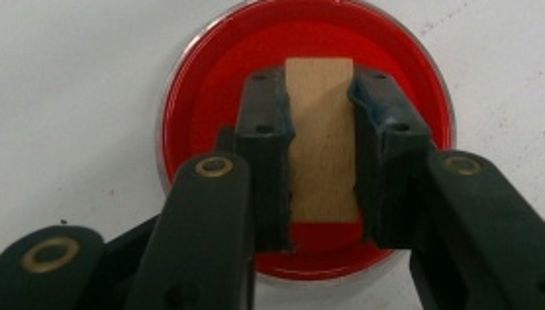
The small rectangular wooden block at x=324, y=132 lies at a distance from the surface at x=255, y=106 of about 2.0 centimetres.
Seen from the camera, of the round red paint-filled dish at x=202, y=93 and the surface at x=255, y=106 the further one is the round red paint-filled dish at x=202, y=93.
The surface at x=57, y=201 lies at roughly 12.7 centimetres from the camera.
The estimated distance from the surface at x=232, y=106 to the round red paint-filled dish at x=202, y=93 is 0.9 centimetres.
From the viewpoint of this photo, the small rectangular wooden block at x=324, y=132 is 10.1 centimetres away.
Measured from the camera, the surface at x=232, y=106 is 11.6 centimetres away.
